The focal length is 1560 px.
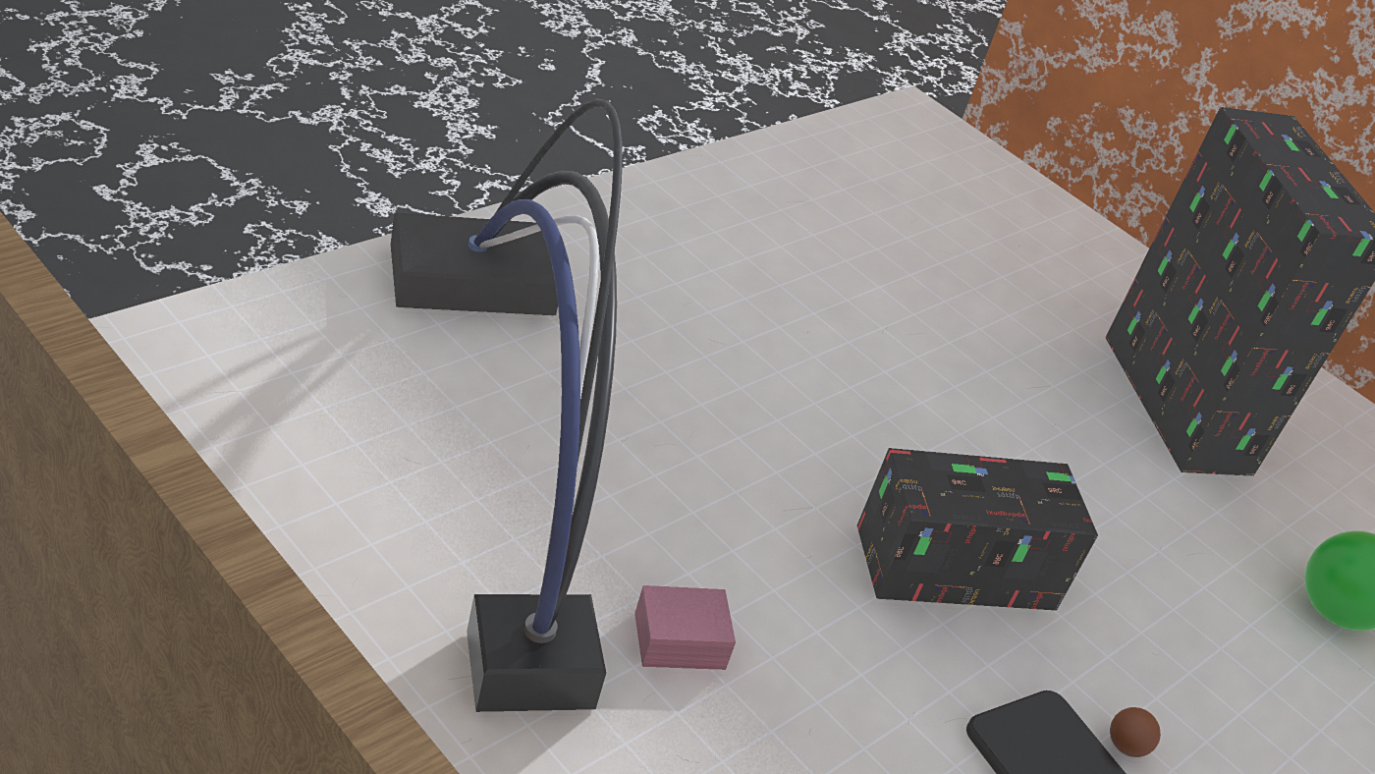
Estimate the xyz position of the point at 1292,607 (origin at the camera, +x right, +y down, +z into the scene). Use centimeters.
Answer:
(41.3, 15.0, 106.5)

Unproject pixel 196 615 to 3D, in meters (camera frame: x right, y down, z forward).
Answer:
(-0.162, 0.075, 0.515)

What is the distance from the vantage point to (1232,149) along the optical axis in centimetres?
111.4

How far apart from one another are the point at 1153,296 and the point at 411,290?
22.14 inches

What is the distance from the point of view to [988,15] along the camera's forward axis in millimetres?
3260

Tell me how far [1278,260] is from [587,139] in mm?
1612

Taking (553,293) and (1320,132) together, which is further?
(1320,132)

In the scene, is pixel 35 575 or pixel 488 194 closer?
pixel 35 575

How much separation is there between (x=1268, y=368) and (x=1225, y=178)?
0.141 meters

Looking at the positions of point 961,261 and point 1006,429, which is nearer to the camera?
point 1006,429

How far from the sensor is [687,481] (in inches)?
40.42

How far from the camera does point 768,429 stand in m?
1.086

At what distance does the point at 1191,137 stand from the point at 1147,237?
114 mm

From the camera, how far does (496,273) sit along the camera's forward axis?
3.608 ft

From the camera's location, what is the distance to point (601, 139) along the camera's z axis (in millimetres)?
2543

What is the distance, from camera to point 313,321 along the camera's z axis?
1.066 metres

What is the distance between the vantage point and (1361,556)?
1.023m
